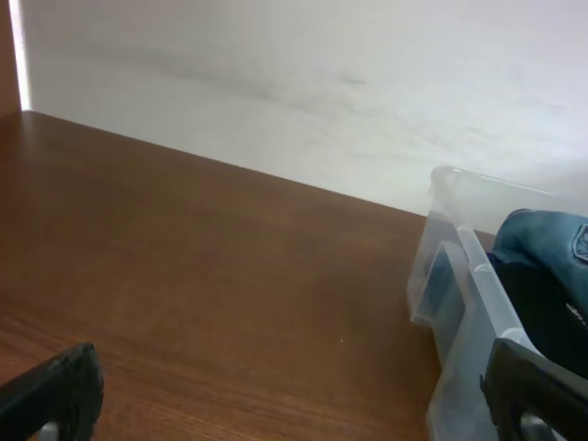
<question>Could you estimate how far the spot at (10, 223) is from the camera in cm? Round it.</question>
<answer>41 centimeters.</answer>
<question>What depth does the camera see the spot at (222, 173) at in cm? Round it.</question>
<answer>62 centimeters.</answer>
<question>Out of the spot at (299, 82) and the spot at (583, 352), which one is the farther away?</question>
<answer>The spot at (299, 82).</answer>
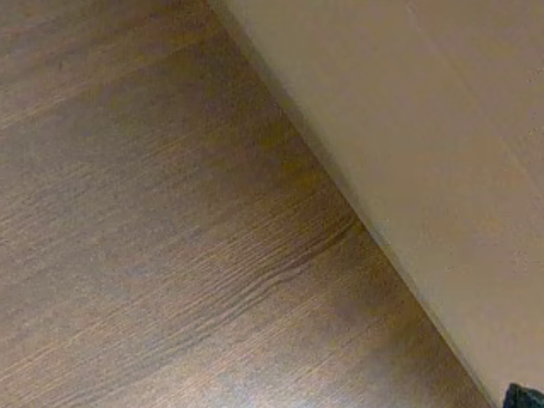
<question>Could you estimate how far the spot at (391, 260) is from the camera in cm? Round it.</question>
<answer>61 centimeters.</answer>
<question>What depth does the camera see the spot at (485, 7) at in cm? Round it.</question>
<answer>42 centimeters.</answer>
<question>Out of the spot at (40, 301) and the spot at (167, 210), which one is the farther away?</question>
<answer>The spot at (167, 210).</answer>
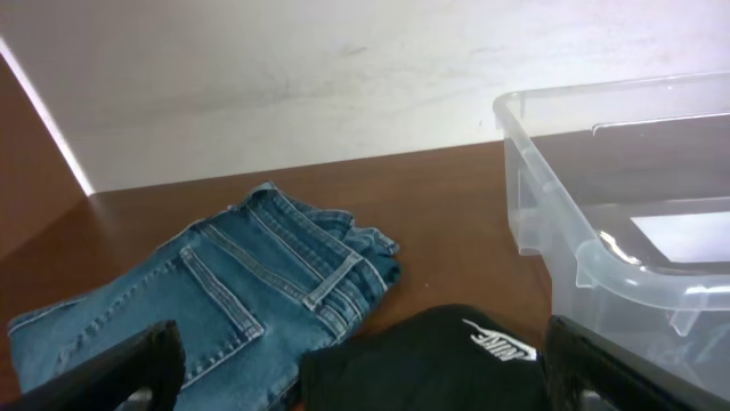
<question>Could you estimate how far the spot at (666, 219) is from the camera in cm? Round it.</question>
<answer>37 centimeters.</answer>
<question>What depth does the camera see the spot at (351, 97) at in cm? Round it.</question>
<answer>59 centimeters.</answer>
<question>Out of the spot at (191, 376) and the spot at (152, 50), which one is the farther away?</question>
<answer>The spot at (152, 50).</answer>
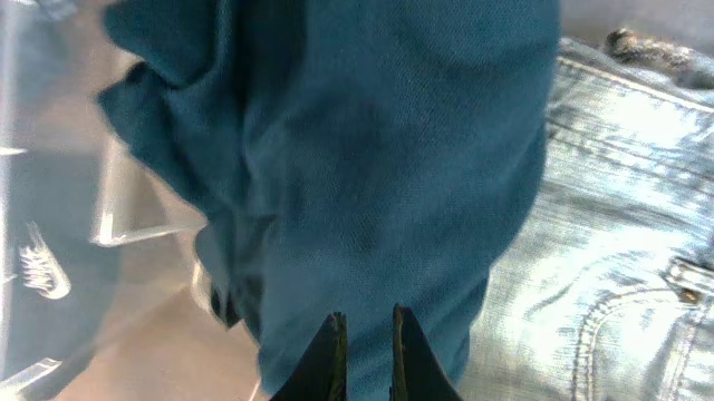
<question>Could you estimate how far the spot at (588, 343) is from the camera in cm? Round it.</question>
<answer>21 centimeters.</answer>
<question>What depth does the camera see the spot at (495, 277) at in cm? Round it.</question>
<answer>21 centimeters.</answer>
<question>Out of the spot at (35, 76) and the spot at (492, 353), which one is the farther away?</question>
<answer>The spot at (35, 76).</answer>
